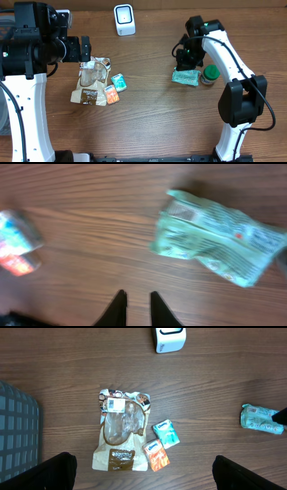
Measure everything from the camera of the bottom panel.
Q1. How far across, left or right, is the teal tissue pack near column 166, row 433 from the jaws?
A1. Right by 6.2 centimeters

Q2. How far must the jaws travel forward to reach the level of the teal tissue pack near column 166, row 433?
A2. 27.0 centimeters

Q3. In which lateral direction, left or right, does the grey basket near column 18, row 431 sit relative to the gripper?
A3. Left

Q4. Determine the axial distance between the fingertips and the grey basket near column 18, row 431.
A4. 17.7 centimeters

